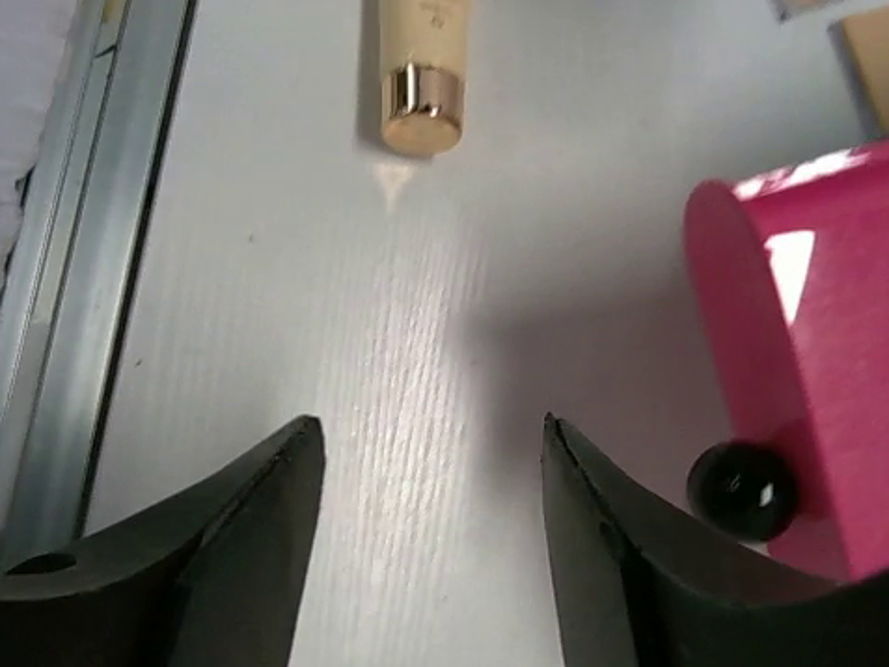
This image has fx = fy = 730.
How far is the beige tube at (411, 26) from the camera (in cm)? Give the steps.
Actual size ≈ 3.4 cm
Edges: (381, 26), (466, 26)
Apparent size = 466 - 381 = 85 px
Depth = focal length * actual size / apparent size = 730 * 3.4 / 85 = 29.2 cm
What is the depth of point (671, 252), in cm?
34.4
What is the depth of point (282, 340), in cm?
28.0
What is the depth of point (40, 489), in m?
0.247
